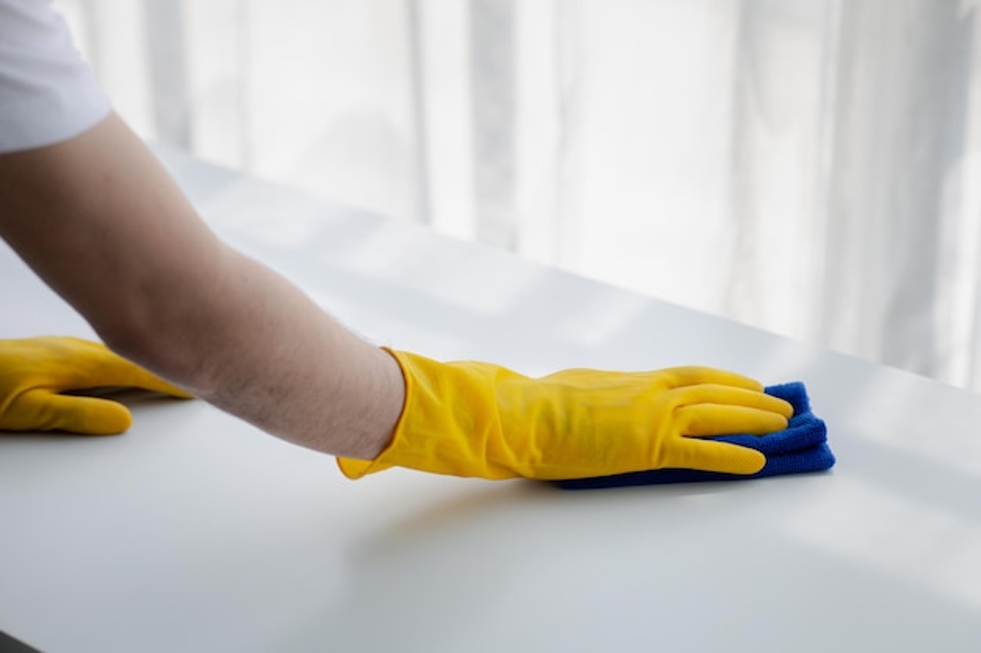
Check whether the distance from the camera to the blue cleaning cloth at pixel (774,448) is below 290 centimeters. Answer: Yes.
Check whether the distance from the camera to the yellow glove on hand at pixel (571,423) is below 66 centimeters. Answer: No.
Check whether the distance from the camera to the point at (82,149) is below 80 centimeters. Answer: No.
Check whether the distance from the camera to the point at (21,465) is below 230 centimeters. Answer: Yes.
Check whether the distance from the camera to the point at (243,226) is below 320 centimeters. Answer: Yes.
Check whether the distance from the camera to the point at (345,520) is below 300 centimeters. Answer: Yes.
